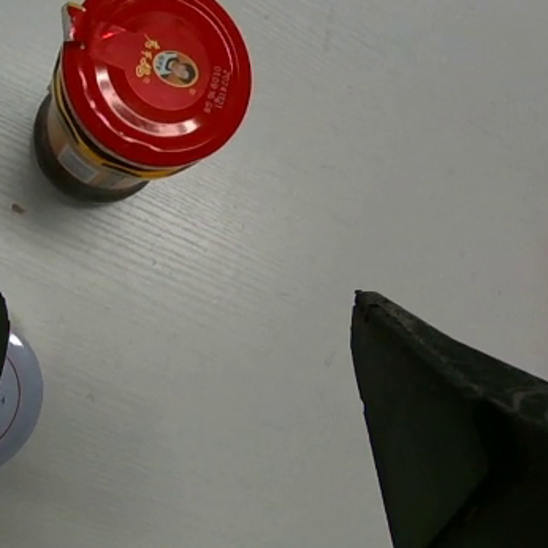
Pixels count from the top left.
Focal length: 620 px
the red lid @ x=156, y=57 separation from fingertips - 0.093 m
